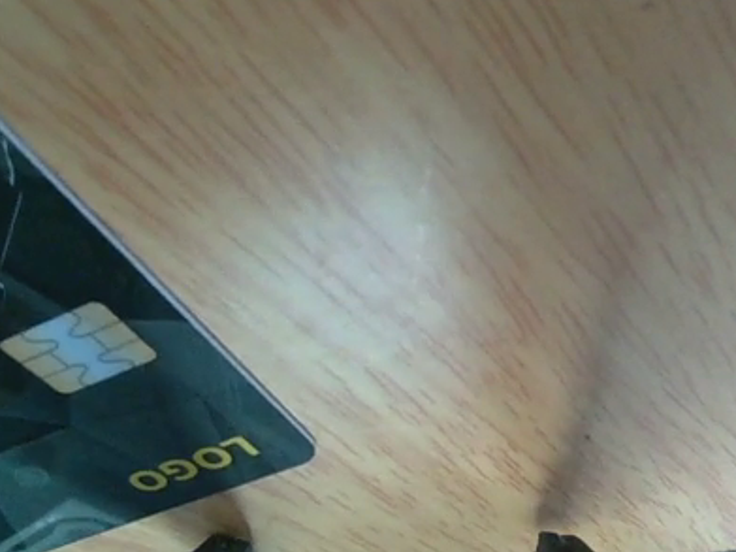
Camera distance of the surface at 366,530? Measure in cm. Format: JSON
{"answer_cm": 9}
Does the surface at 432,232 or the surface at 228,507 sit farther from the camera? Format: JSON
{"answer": "surface at 228,507"}
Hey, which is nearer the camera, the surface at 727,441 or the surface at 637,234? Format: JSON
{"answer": "surface at 637,234"}
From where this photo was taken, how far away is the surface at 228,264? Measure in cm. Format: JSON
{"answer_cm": 6}
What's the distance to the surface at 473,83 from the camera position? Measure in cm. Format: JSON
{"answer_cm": 5}
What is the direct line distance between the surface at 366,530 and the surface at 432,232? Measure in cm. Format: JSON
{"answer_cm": 5}
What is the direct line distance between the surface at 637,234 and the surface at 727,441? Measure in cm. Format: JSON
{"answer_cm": 4}
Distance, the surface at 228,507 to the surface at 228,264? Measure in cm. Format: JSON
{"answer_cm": 4}
